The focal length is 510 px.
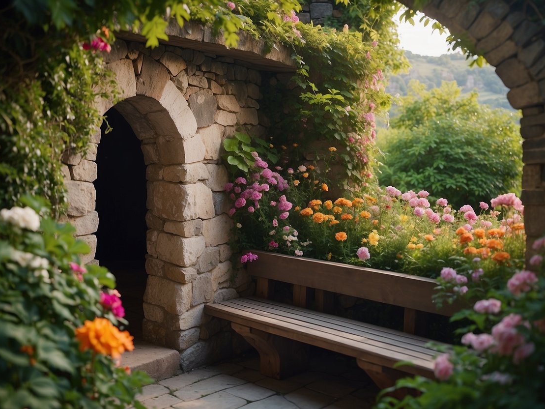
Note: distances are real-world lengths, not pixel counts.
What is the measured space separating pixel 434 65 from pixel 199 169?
2248 centimetres

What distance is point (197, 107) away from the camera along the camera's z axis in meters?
4.27

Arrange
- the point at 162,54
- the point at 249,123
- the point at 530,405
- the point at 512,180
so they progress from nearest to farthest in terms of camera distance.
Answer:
the point at 530,405 → the point at 162,54 → the point at 249,123 → the point at 512,180

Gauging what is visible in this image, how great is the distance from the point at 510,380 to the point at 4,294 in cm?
213

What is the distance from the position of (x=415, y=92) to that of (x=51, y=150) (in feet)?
35.1

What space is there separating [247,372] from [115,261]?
3795mm

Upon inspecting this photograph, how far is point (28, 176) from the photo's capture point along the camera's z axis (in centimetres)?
273

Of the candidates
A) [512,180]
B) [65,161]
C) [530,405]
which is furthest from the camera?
[512,180]

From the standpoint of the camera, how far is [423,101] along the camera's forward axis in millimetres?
11716

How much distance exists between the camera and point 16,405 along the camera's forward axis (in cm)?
188

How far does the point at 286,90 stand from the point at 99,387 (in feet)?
11.4

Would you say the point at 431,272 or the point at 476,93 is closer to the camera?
the point at 431,272

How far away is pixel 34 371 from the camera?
6.64 ft

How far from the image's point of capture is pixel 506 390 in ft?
6.67

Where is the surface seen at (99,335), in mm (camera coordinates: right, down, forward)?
(-742, 560, 2189)

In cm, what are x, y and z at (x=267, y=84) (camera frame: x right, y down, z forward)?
(-5, -119, 507)

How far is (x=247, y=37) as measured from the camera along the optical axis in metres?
4.15

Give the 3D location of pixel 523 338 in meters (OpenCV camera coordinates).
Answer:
(1.02, 0.54, 2.06)

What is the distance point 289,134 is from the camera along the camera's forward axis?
5093mm

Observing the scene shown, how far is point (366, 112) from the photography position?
504 centimetres

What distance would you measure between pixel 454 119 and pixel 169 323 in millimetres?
7995

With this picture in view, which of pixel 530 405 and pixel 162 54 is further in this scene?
pixel 162 54

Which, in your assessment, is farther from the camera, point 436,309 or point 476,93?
point 476,93
